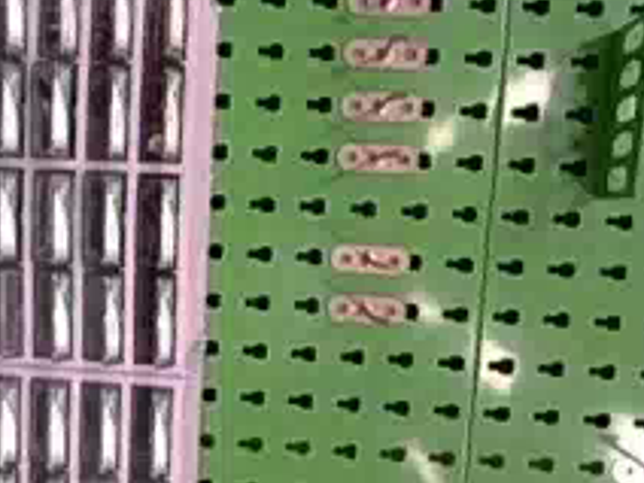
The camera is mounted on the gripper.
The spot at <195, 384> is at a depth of 0.71m.
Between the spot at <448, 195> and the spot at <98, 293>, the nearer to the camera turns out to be the spot at <98, 293>.
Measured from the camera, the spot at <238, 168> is 0.76m away.
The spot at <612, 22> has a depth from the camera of 0.78m.
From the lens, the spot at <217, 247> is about 0.78m away.
